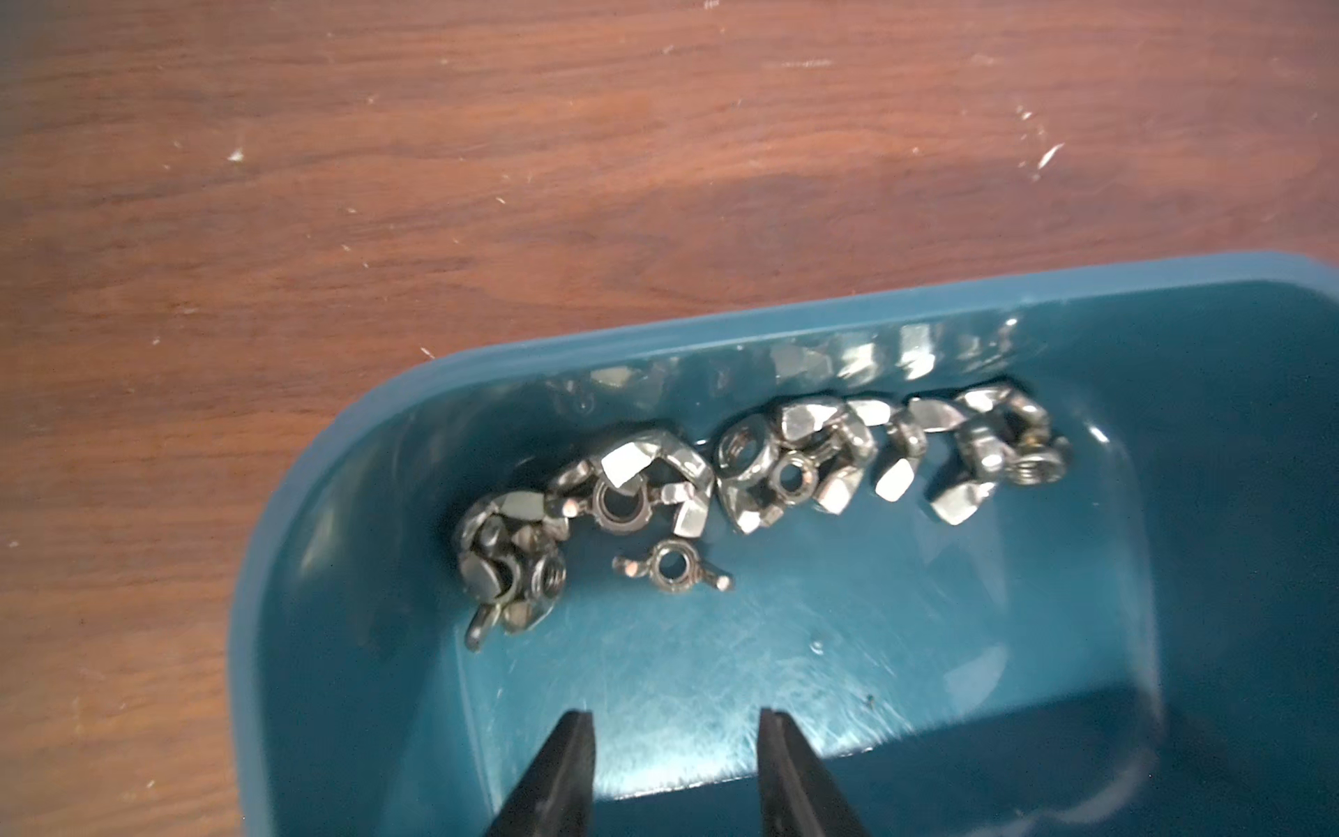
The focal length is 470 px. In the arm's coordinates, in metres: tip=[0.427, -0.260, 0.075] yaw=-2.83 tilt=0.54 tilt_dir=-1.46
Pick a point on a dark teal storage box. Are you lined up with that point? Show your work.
Dark teal storage box: at (1067, 667)
Where the gripper would land: (652, 643)
Error right in the picture: about 0.137 m
Error up in the picture: about -0.012 m
Picture right, in the arm's axes = (cos(yaw), sin(yaw)) = (cos(-2.83), sin(-2.83)) = (-0.952, -0.307)
Picture up, in the arm's axes = (-sin(yaw), cos(yaw)) = (0.307, -0.952)
Move = error right * picture right + error up * picture up = 0.137 * (-0.952, -0.307) + (-0.012) * (0.307, -0.952) = (-0.134, -0.031) m
Target = tip + move = (0.427, -0.260) + (-0.134, -0.031) = (0.293, -0.291) m
Length of the move = sqrt((-0.134)^2 + (-0.031)^2) = 0.138 m
Lined up (within 0.02 m)? 0.138 >= 0.02, so no
